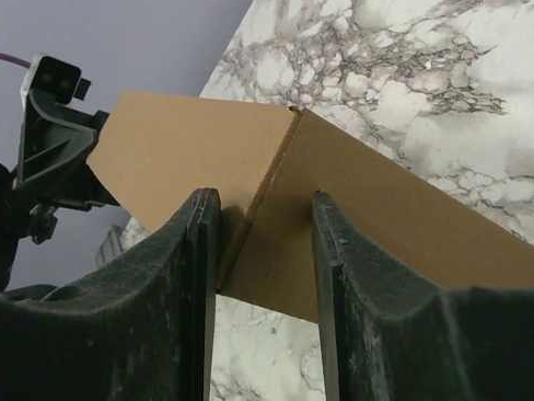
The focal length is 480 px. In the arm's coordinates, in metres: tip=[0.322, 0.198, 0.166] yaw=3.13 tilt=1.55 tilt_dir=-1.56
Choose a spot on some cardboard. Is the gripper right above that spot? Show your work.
Cardboard: at (182, 144)
Where the gripper would land: (269, 201)
Offset right in the image: about -0.049 m
Offset up in the image: about 0.046 m
Image right, in the arm's axes = (cos(yaw), sin(yaw)) = (cos(3.13), sin(3.13)) = (-1.000, 0.012)
Image up, in the arm's axes = (-sin(yaw), cos(yaw)) = (-0.012, -1.000)
Move = offset right * image right + offset up * image up = -0.049 * (-1.000, 0.012) + 0.046 * (-0.012, -1.000) = (0.048, -0.047) m
New position = tip + move = (0.322, 0.198) + (0.048, -0.047) = (0.370, 0.151) m
Distance to move = sqrt(0.048^2 + (-0.047)^2) = 0.067 m
Lined up (within 0.02 m)? 0.067 >= 0.02, so no
